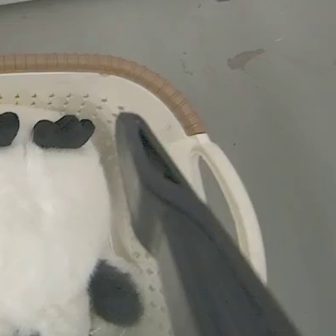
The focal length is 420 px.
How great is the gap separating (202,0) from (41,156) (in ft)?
0.964

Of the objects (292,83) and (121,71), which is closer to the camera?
(121,71)

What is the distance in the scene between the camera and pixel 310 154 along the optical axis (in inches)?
18.99

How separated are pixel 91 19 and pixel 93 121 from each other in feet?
0.553

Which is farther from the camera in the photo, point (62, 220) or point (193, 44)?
point (193, 44)

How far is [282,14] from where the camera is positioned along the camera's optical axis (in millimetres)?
497

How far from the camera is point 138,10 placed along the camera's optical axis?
1.444ft

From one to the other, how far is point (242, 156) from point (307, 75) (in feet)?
0.397

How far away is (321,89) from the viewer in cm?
49.9

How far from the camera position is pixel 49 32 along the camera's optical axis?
0.401 m

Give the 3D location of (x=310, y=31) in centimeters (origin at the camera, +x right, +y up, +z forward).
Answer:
(15.4, 15.2, 50.6)

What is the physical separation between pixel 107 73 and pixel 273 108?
258 mm

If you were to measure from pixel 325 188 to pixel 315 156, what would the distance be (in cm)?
3.2

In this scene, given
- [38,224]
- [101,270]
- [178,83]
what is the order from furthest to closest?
[178,83] > [101,270] > [38,224]

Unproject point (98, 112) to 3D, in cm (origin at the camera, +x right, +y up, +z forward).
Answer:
(-4.9, 3.8, 30.0)

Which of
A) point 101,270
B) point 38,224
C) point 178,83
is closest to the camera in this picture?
point 38,224

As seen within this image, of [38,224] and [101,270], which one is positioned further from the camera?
[101,270]

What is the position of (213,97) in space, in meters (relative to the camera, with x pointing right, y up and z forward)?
(0.045, 0.072, 0.456)

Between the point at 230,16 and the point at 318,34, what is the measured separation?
0.101 meters

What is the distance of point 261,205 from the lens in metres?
0.458

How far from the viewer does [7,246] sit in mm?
249

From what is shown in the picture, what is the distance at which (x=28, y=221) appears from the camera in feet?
0.834

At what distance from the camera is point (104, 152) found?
0.321 m
